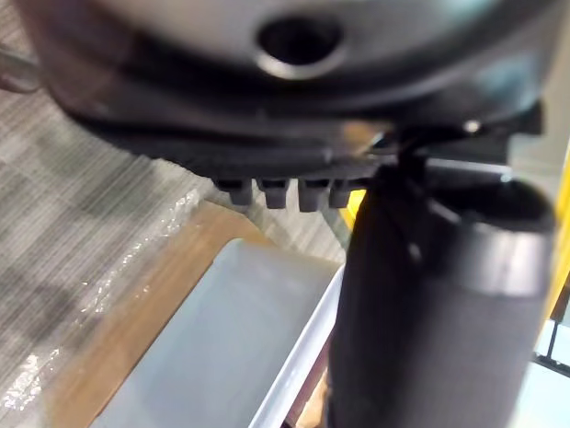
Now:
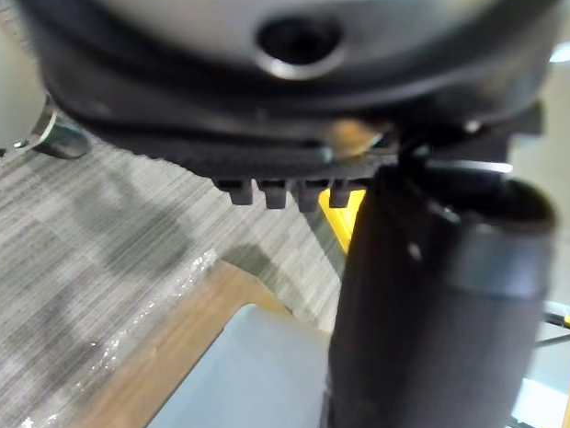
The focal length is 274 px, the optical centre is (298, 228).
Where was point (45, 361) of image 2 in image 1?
[38, 301]
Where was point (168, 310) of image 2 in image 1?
[157, 250]
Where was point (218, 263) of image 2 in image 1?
[202, 203]
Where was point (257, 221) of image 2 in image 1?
hidden
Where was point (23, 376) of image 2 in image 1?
[19, 316]
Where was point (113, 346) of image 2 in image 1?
[106, 285]
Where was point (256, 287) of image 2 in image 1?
[242, 224]
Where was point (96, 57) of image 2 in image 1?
on the gripper
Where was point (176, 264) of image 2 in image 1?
[158, 205]
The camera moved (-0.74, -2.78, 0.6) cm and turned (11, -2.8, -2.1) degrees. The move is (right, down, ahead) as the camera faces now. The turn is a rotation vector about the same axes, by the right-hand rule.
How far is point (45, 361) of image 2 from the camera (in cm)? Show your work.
Match in image 1: (38, 301)
Lens distortion: small
Without the rotation = (38, 301) rotated by (-11, 2.8, 2.1) degrees = (43, 346)
Disparity in y = 346 - 361 = -15 px
Pixels from centre = 346 - 228 = 118 px
Depth = (focal length * move down - pixels from centre * move ahead) / disparity = (274 * (-2.78) - 118 * 0.6) / (-15) = (-761.72 - 70.8) / (-15) = -832.52 / (-15) = 55.5 cm
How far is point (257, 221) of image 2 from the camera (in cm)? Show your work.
Match in image 1: hidden, so can't triangulate
Depth ~ 86.3 cm
